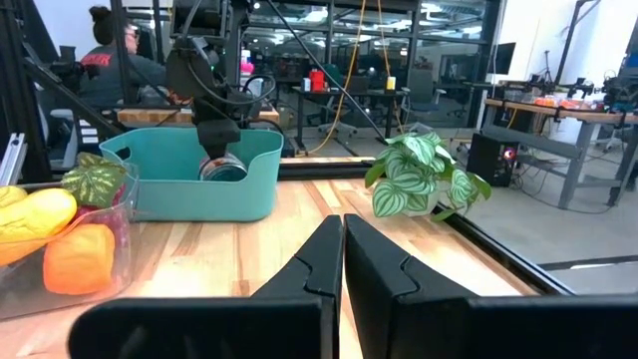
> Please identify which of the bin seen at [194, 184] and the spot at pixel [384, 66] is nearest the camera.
Of the bin seen at [194, 184] and the spot at pixel [384, 66], the camera is closer to the bin seen at [194, 184].
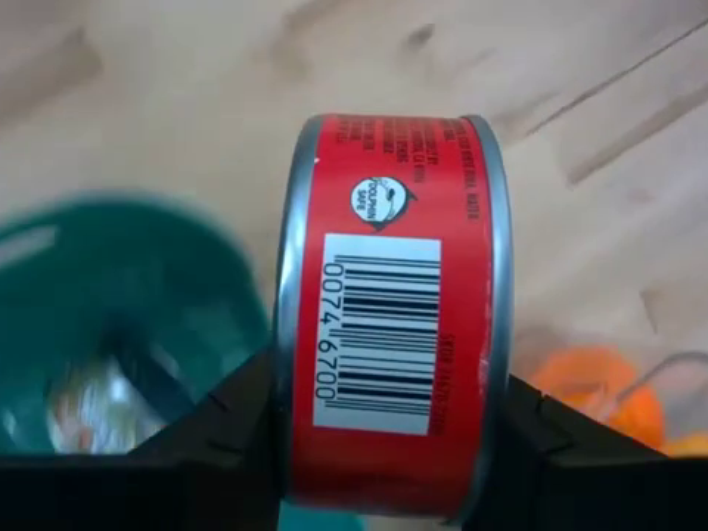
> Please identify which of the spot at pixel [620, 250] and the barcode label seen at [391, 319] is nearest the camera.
Of the spot at pixel [620, 250] and the barcode label seen at [391, 319], the camera is closer to the barcode label seen at [391, 319].
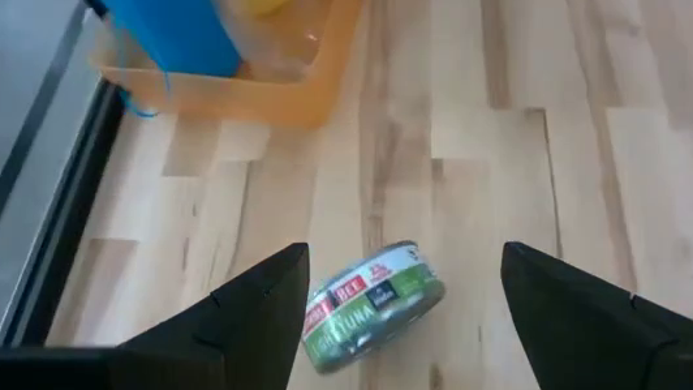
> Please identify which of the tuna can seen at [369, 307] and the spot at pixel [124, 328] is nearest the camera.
Of the tuna can seen at [369, 307] and the spot at pixel [124, 328], the camera is closer to the tuna can seen at [369, 307].
